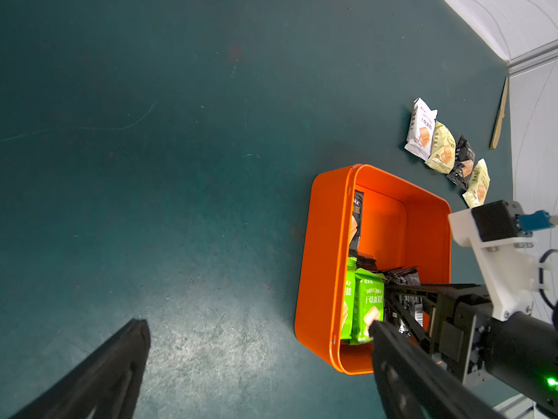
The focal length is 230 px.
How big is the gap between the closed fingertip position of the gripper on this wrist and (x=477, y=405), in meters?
0.07

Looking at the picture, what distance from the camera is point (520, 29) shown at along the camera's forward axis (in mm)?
578

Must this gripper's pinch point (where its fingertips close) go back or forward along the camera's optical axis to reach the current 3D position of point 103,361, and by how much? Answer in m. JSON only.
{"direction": "back", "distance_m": 0.028}

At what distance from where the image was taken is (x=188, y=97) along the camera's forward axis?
7.92 inches

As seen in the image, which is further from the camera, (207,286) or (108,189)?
(207,286)

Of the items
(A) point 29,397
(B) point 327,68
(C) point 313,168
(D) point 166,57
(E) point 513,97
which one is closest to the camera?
(A) point 29,397

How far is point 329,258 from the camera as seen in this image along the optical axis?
226 millimetres

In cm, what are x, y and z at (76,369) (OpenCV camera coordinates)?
(-5.9, 4.3, 6.4)

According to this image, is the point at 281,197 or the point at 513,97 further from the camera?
the point at 513,97

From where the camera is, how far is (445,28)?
0.46 metres

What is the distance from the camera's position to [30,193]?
0.14 meters

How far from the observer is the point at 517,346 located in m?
0.19

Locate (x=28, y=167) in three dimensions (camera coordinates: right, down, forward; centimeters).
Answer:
(-16.8, -2.6, 14.3)

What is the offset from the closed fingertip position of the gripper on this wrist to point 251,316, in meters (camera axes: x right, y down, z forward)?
(-0.019, 0.046, 0.128)

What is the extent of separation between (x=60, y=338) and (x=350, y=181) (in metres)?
0.25

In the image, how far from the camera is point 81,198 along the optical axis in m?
0.16

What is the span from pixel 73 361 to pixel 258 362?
14.6 centimetres

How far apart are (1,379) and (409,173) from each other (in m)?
0.47

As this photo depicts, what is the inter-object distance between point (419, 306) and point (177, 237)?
0.27 m

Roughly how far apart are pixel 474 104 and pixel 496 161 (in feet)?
0.46

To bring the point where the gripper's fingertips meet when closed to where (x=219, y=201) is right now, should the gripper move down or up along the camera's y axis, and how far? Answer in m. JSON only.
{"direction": "up", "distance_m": 0.055}

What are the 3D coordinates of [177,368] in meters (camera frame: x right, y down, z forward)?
(-0.083, 0.121, 0.187)

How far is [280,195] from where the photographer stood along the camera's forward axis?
24.7 cm

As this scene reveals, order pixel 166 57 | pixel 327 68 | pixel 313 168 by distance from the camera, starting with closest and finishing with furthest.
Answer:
pixel 166 57
pixel 313 168
pixel 327 68

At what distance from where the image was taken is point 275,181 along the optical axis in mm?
245

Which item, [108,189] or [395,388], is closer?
[395,388]

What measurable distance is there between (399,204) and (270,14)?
0.916 ft
